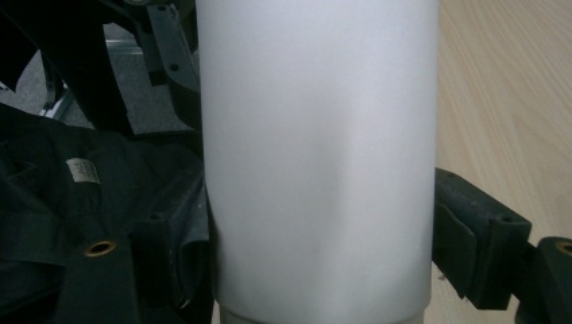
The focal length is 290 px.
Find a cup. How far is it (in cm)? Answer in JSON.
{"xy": [317, 154], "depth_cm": 6.3}
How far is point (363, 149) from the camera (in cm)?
6.4
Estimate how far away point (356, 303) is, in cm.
6.8
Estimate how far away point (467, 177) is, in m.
0.22
